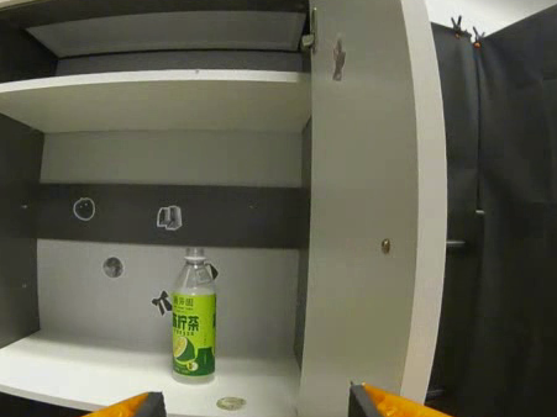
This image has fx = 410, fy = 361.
**In terms of distance to the camera, which is greater: the spot at [467, 1] or the spot at [248, 158]?**
spot at [467, 1]

**Based on this photo, what's the distance between the spot at [4, 391] and the spot at [164, 215]? [centimeters] A rough figure will do. Number only.**
43

**What is the range offset of the spot at [208, 35] behind the spot at [4, 391]? [centimeters] A rough figure will do. Number only.**
23

**how far the spot at [129, 128] from the spot at [547, 359]
[centimeters] A rough figure will do. Number only.**
111

**Calculate the distance from the spot at [248, 158] to the spot at [208, 35]. [centimeters] A rough figure will do. Number only.**
26

**Let me know whether the spot at [547, 359] is farther from the camera than 200 cm. Yes or no?**
No.

